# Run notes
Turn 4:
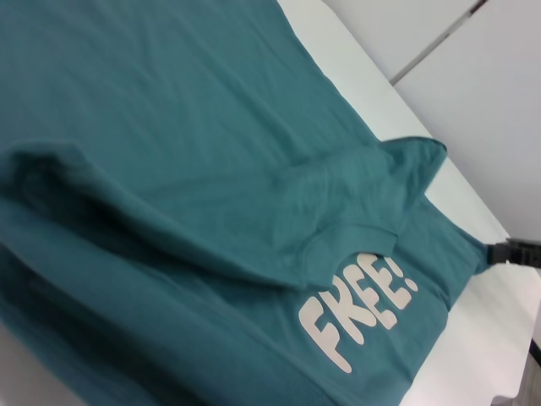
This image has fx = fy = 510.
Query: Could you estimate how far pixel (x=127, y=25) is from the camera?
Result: Estimated at 38.8 cm.
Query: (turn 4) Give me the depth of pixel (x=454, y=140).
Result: 86.5 cm from the camera.
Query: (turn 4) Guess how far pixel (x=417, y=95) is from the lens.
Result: About 88.1 cm.
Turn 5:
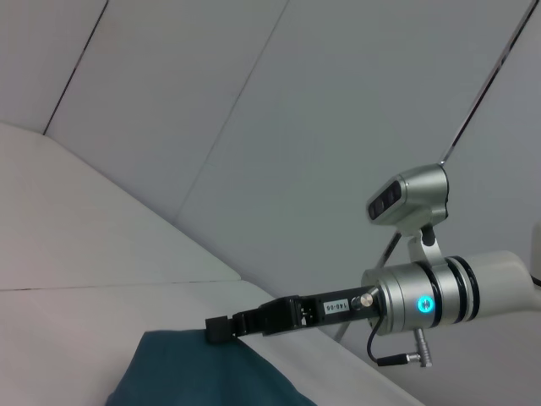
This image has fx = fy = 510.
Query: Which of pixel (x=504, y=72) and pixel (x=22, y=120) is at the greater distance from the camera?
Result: It's pixel (x=22, y=120).
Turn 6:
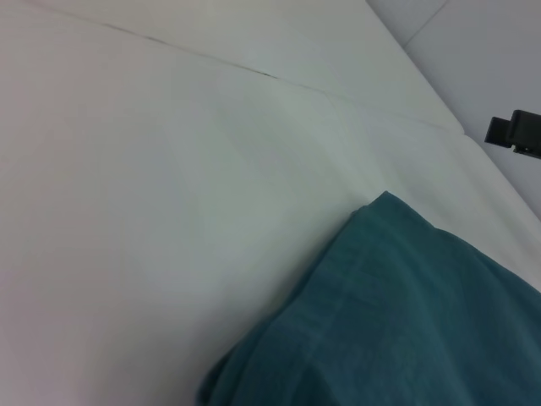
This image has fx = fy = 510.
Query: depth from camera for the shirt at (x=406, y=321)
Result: Close to 32.8 cm.
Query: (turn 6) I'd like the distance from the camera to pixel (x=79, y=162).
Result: I'd say 23.8 cm.
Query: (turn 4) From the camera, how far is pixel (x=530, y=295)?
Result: Around 70.2 cm.
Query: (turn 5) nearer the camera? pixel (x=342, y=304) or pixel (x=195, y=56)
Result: Pixel (x=342, y=304) is nearer.
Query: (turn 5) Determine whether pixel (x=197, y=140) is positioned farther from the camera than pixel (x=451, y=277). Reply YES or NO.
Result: YES.
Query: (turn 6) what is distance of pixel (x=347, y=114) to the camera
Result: Around 50.5 cm.
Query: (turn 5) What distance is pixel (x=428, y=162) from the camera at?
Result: Close to 81.6 cm.
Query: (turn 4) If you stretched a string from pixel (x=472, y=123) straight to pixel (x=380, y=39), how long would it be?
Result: Approximately 21.2 cm.
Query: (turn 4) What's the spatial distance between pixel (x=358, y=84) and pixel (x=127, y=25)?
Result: Best guess: 43.9 cm.
